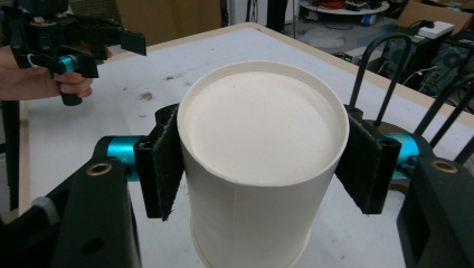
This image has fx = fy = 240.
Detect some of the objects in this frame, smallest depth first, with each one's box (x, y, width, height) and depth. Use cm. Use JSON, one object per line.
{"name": "black computer tower", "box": [418, 29, 56, 67], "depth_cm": 132.4}
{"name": "white power adapter", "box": [418, 21, 36, 18], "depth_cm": 136.0}
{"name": "cardboard box", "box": [116, 0, 105, 46], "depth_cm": 168.8}
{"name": "cardboard box", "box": [397, 0, 76, 34], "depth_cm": 216.3}

